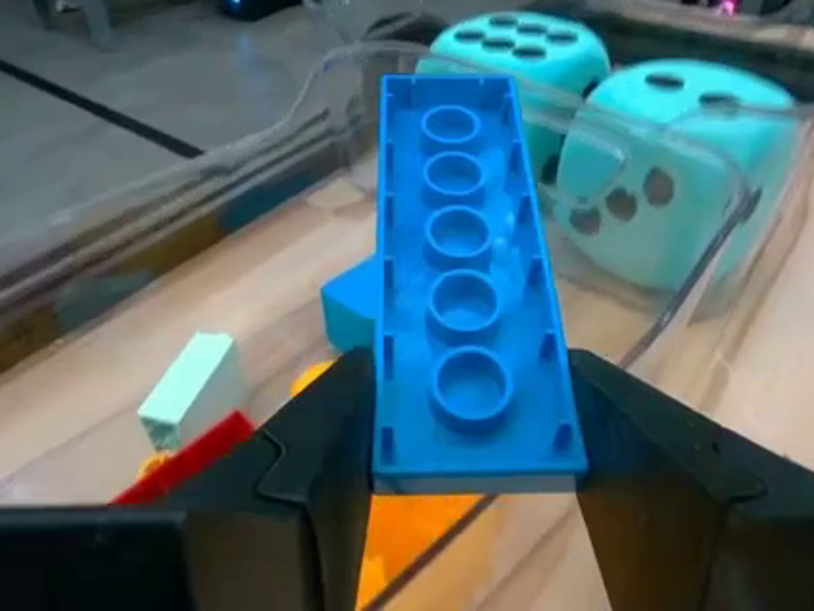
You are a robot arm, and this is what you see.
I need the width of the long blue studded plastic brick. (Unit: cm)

3.1 centimeters

